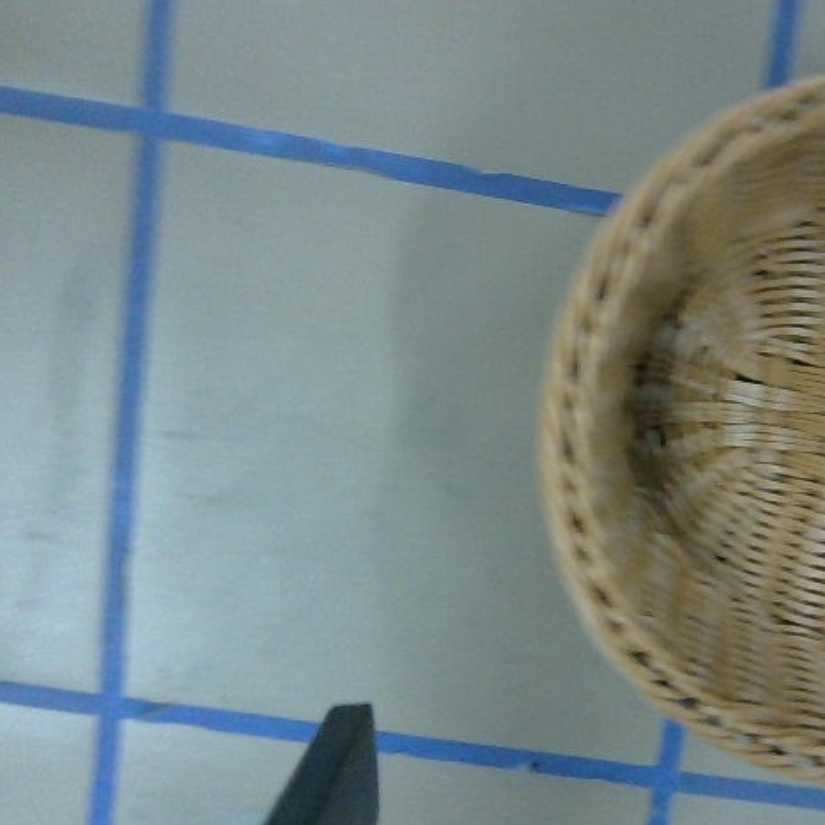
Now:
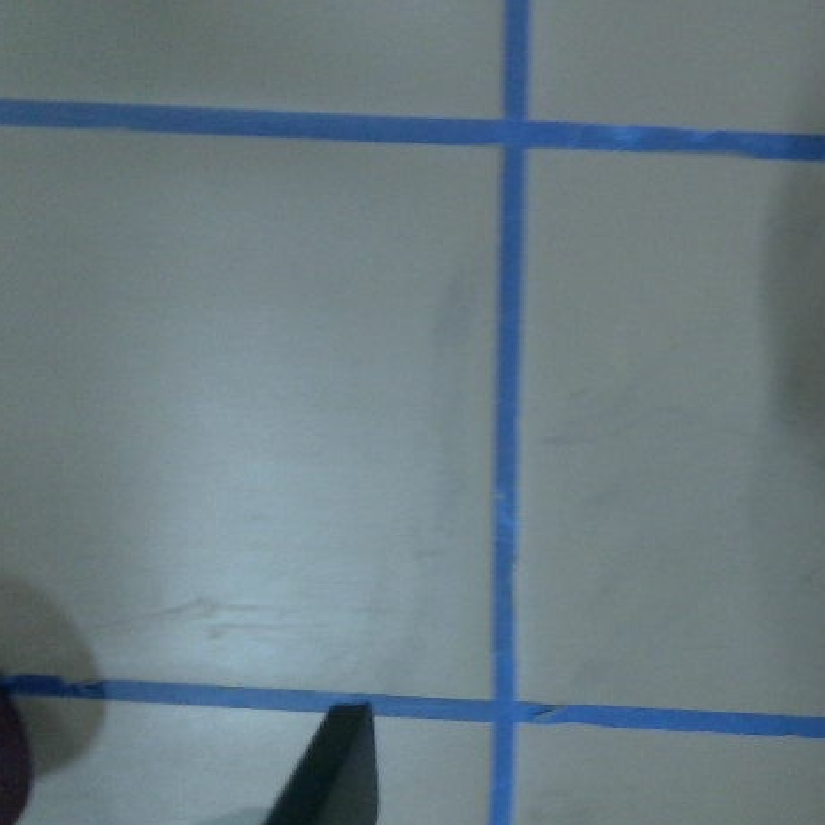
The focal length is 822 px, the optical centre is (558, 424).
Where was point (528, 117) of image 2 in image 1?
[165, 109]
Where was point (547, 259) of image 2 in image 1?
[178, 252]
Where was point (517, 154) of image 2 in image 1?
[153, 145]
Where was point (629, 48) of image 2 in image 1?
[271, 56]
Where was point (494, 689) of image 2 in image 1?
[101, 683]
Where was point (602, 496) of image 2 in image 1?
[222, 496]
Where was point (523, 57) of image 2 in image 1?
[164, 50]
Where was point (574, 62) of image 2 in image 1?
[215, 62]
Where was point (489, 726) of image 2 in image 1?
[93, 720]
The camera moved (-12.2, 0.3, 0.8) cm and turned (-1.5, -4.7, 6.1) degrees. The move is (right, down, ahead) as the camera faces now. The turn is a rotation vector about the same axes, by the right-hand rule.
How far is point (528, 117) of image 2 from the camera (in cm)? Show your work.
Match in image 1: (165, 109)
Lens distortion: small
Corrected for the turn = (165, 109) rotated by (1.5, 4.7, -6.1) degrees = (210, 135)
Shift in x = 210 - 528 = -318 px
Pixels from centre = 210 - 558 = -348 px
Depth = (focal length * move right - pixels from centre * move ahead) / shift = (822 * (-12.2) - (-348) * 0.8) / (-318) = (-10028.4 - (-278.4)) / (-318) = -9750 / (-318) = 30.7 cm
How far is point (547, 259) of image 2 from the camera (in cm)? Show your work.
Match in image 1: (178, 252)
Lens distortion: small
Corrected for the turn = (178, 252) rotated by (1.5, 4.7, -6.1) degrees = (239, 272)
Shift in x = 239 - 547 = -308 px
Pixels from centre = 239 - 558 = -319 px
Depth = (focal length * move right - pixels from centre * move ahead) / shift = (822 * (-12.2) - (-319) * 0.8) / (-308) = (-10028.4 - (-255.2)) / (-308) = -9773.2 / (-308) = 31.7 cm
